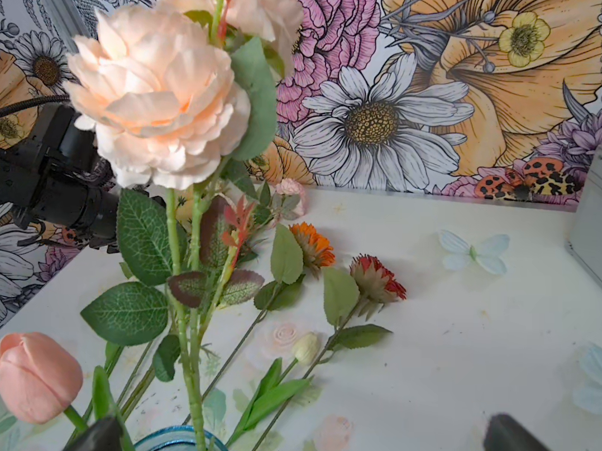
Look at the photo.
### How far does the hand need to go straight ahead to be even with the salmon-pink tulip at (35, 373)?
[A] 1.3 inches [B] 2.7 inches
[B] 2.7 inches

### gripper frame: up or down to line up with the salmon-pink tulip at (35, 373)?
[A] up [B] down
[B] down

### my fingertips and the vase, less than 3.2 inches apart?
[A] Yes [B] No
[B] No

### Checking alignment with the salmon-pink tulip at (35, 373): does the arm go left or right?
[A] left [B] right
[A] left

